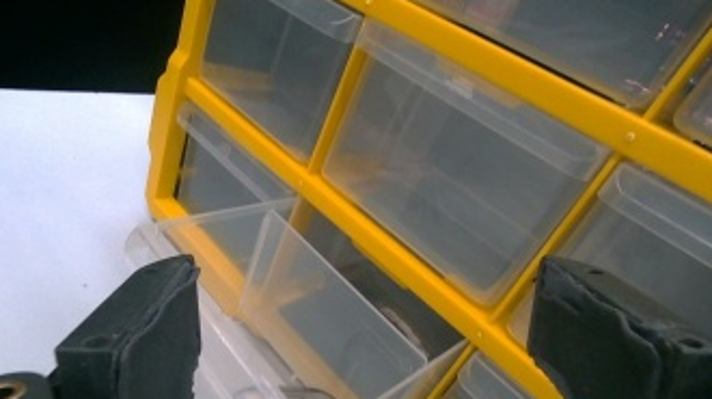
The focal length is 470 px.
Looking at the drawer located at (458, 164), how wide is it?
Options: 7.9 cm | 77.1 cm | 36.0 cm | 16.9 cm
7.9 cm
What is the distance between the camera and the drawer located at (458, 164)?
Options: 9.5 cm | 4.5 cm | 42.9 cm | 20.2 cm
20.2 cm
